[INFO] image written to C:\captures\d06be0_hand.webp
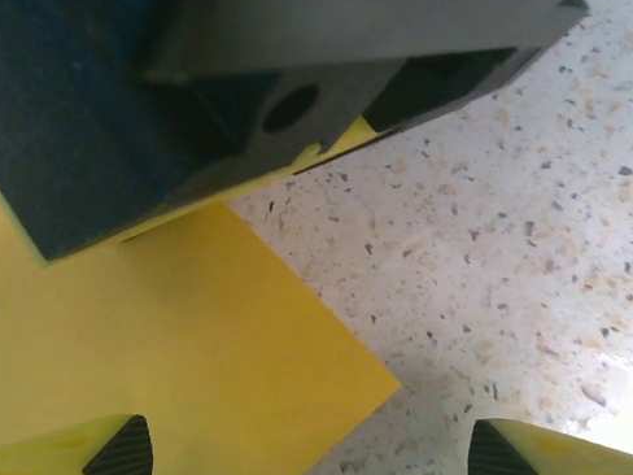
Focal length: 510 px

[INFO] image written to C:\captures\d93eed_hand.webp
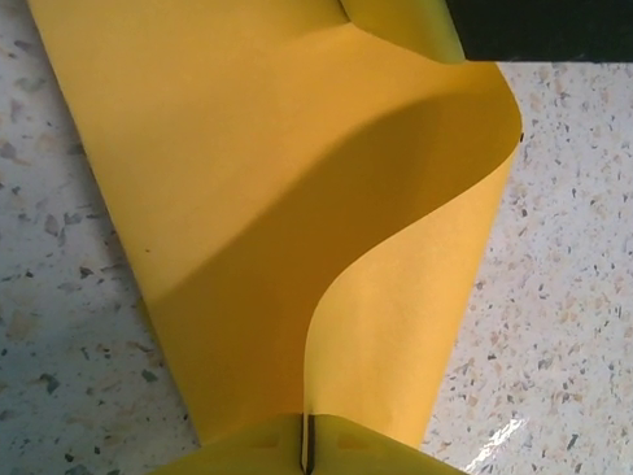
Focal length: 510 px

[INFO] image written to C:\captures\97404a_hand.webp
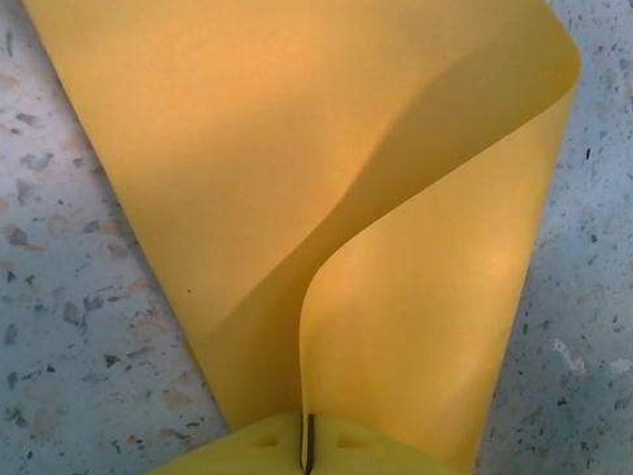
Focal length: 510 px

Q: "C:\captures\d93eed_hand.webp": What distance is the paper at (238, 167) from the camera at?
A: 10.0 cm
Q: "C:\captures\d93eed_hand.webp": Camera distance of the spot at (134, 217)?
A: 9.1 cm
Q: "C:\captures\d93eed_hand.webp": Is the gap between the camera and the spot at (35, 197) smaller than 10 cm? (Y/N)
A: Y
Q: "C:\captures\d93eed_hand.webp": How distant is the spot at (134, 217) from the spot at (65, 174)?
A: 1.4 cm
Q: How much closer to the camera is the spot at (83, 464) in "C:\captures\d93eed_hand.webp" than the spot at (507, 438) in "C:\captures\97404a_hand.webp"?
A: 2.7 cm
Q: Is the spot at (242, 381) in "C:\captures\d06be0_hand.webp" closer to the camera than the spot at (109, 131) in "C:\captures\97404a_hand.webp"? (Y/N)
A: N
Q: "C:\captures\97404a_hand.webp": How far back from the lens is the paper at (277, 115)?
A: 9.0 cm
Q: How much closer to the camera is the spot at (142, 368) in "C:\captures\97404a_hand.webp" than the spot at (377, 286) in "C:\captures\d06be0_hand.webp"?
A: 3.9 cm
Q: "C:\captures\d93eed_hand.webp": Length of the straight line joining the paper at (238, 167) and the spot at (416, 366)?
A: 5.7 cm
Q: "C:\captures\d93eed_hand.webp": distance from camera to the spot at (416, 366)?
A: 10.9 cm
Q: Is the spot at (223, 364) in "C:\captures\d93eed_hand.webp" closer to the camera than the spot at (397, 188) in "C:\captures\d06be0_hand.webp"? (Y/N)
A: Y
